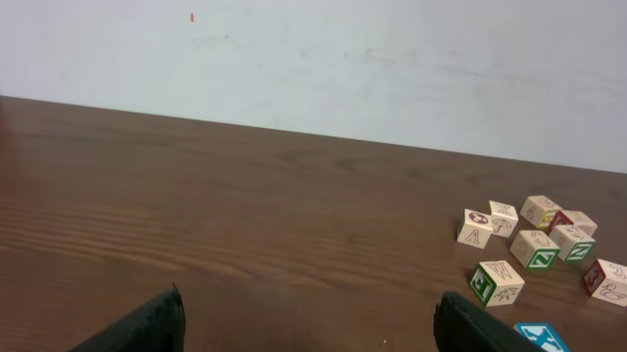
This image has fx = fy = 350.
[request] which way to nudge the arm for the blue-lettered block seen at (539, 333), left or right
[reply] right
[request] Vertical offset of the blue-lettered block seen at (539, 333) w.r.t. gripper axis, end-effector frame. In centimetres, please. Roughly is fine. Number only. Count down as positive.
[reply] 15
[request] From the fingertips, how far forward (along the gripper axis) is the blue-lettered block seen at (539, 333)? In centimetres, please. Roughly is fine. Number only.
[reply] 12
